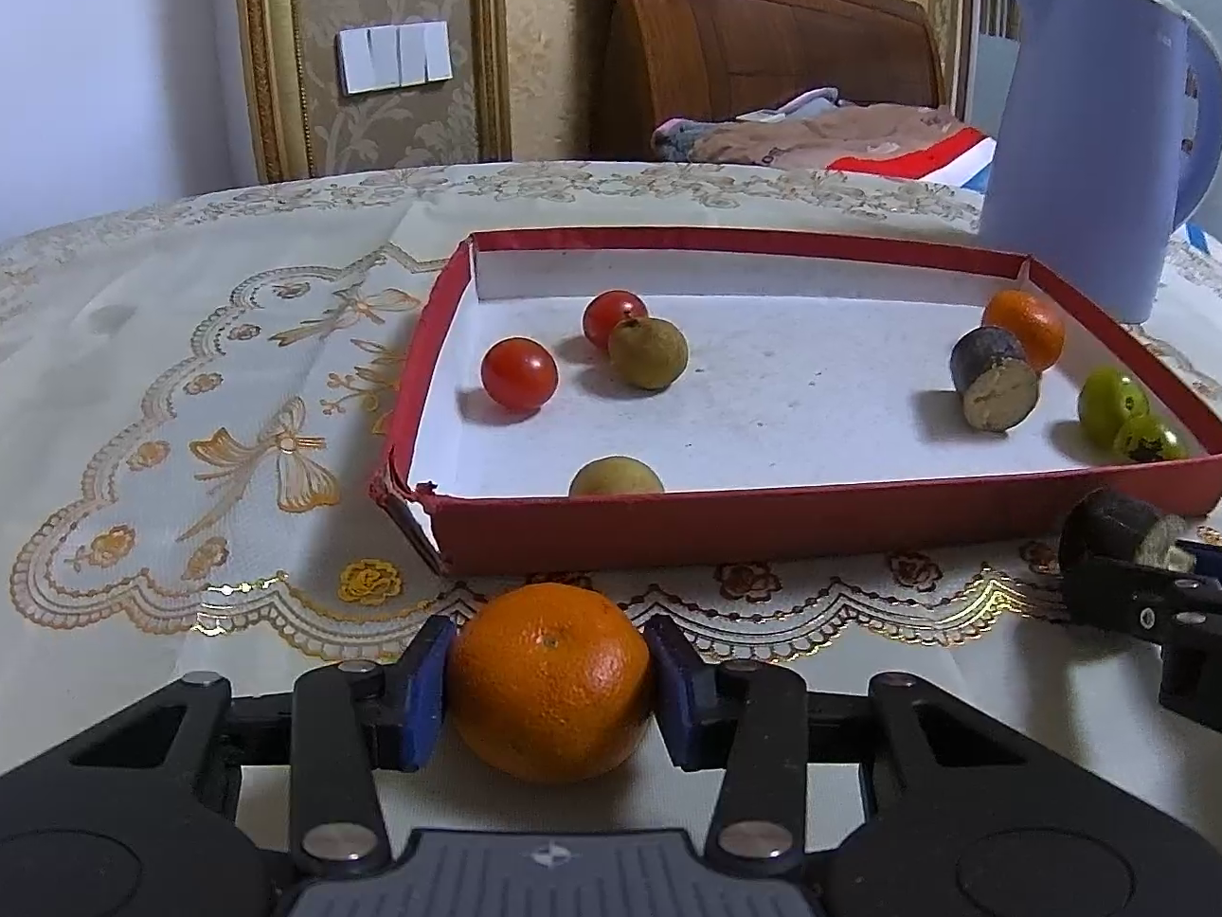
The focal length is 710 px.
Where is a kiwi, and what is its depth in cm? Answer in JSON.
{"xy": [648, 351], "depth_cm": 26.1}
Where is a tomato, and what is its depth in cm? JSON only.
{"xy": [516, 368], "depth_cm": 24.9}
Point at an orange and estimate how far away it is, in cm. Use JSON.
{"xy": [548, 672], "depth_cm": 12.2}
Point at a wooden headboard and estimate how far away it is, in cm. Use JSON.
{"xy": [716, 26], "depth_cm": 118.3}
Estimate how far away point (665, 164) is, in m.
0.594
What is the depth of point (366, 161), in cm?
89.9
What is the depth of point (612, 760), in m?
0.123
